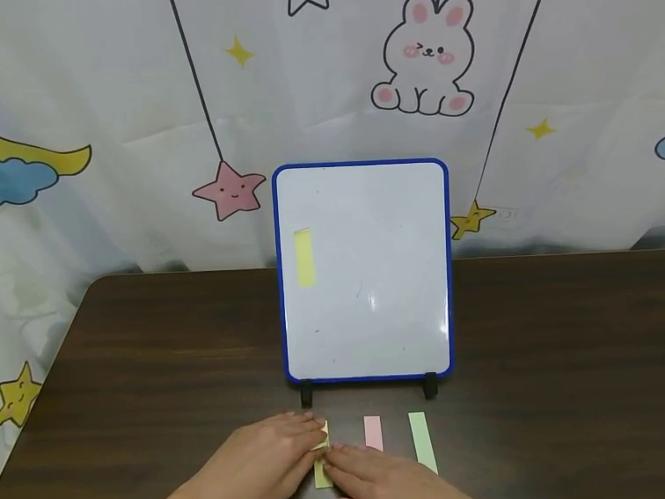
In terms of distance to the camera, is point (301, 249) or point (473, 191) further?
point (473, 191)

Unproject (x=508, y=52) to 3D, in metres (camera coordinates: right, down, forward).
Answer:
(0.192, -0.238, 0.447)

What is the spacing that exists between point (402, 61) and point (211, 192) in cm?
30.0

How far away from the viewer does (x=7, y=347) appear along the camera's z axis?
505mm

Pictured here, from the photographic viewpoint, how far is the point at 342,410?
20.30 inches

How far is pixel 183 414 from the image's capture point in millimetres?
512

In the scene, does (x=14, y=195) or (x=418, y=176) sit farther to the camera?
(x=14, y=195)

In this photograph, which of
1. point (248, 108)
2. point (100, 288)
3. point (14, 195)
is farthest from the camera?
point (100, 288)

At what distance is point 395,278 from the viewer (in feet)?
1.66

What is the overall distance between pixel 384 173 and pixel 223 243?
29.0 centimetres

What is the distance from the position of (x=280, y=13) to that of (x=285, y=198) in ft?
0.69

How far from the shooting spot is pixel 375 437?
48.9 cm

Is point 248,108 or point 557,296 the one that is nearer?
point 248,108

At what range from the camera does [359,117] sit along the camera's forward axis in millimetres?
505

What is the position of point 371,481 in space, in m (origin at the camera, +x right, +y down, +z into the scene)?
(0.037, 0.246, 0.397)

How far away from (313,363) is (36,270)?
413 mm

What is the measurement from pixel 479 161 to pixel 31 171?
0.59 m

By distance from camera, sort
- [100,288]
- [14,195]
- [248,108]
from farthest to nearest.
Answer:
[100,288]
[14,195]
[248,108]

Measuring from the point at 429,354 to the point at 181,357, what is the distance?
331mm

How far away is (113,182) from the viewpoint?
551 mm

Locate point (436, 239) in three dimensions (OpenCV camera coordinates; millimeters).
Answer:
(126, -13, 500)

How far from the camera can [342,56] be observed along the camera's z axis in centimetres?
44.2

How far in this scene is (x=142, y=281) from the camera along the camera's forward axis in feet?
2.28
